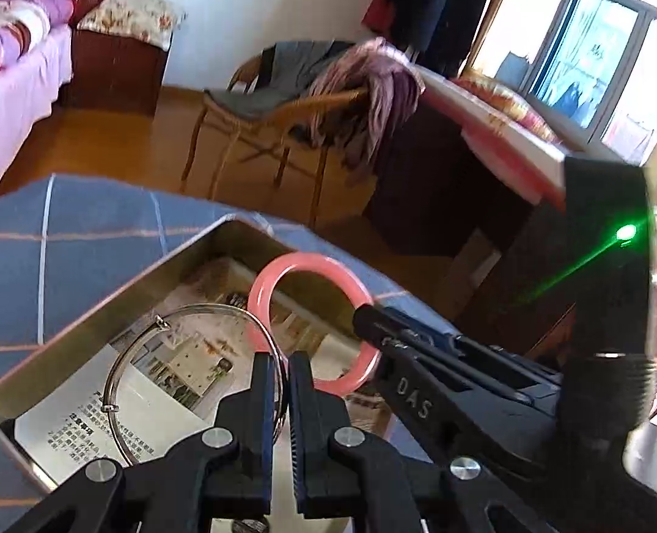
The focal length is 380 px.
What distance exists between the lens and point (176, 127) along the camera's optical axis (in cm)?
178.0

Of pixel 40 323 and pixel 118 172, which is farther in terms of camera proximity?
pixel 118 172

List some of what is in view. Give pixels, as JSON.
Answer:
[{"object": "pink bangle", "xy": [266, 282]}, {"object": "thin silver bangle", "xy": [125, 364]}]

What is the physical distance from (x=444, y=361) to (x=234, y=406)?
0.078 m

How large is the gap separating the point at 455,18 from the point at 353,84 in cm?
130.4

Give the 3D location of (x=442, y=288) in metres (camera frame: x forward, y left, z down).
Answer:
(1.627, -0.509, 0.097)

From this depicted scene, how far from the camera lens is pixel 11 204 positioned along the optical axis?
209mm

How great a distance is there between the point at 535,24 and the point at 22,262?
9.252 feet

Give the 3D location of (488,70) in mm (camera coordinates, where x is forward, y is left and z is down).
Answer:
(2284, -1204, -1393)

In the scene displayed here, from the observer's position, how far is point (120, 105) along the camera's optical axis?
1656mm

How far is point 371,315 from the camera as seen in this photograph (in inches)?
7.47

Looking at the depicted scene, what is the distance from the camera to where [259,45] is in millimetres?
2073

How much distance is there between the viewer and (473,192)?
1.595 m

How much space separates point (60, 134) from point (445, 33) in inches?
81.52

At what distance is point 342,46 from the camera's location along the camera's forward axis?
1262 millimetres

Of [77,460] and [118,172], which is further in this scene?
[118,172]

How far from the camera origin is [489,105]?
1.240 m

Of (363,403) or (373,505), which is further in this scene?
(363,403)
